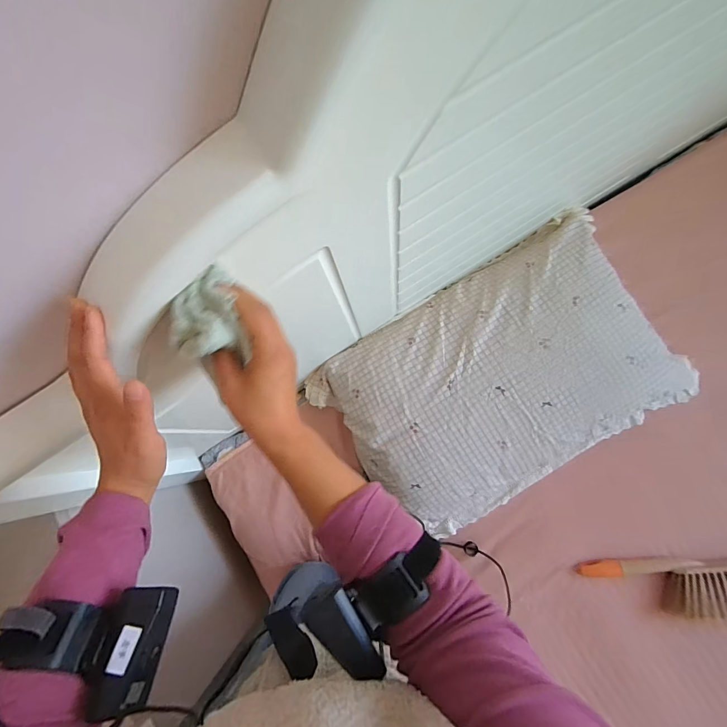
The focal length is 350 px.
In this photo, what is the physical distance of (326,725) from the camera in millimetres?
186

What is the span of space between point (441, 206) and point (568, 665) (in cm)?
90.8

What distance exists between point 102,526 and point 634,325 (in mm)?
901

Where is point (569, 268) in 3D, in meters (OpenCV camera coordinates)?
(0.428, -0.197, 0.737)

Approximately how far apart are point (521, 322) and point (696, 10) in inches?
17.88

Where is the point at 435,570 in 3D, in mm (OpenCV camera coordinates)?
(55, 156, 268)

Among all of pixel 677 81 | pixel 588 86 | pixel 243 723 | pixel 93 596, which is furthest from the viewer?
pixel 677 81

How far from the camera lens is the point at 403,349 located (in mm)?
735

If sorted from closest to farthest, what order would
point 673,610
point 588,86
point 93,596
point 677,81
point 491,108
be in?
point 93,596
point 491,108
point 588,86
point 677,81
point 673,610

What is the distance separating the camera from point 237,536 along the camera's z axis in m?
0.81

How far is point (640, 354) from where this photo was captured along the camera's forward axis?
0.71 metres

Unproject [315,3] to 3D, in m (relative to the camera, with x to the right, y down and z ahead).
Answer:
(-0.027, -0.199, 0.196)

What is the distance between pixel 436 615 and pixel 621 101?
688mm

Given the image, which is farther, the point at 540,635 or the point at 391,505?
the point at 540,635

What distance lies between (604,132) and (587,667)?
996 millimetres

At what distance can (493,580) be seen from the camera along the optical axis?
0.72 metres

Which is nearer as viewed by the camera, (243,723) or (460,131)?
(243,723)

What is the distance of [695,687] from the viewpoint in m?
0.70

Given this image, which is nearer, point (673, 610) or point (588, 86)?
point (588, 86)

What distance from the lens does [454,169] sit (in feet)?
1.33

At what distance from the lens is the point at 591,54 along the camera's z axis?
0.36 meters

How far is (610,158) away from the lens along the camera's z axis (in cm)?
68.0

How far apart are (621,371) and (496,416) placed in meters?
0.26
